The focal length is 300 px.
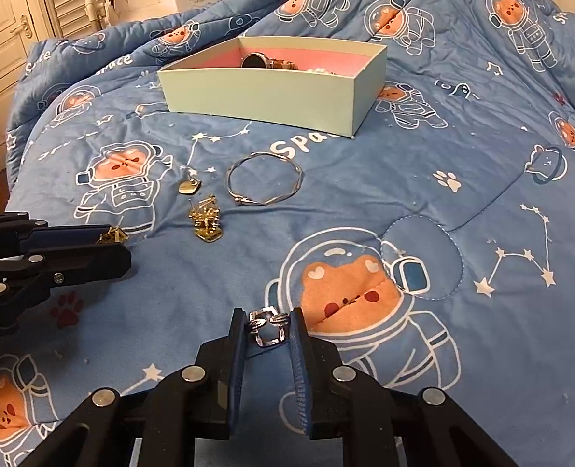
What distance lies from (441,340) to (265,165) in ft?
0.494

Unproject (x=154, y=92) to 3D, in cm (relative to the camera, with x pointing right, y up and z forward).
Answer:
(-16.3, 17.8, 31.4)

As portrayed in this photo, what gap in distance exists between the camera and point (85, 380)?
9.6cm

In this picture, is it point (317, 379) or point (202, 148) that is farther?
point (202, 148)

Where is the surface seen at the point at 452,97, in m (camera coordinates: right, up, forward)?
(0.192, 0.156, 0.277)

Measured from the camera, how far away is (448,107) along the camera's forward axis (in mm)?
260

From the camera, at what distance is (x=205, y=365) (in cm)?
8.2

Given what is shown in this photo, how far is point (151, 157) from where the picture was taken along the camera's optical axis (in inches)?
8.37

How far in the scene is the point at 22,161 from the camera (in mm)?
304

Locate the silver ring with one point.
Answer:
[266, 328]

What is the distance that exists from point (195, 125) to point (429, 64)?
315mm

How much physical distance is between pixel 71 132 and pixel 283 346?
328 mm

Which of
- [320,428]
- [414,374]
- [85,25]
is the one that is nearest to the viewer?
[320,428]

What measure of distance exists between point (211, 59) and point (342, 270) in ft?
1.002

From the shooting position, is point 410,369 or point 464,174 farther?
point 464,174

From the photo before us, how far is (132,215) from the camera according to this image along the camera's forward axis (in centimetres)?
16.6

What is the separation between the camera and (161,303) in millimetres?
127

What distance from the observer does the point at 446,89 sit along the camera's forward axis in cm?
29.8
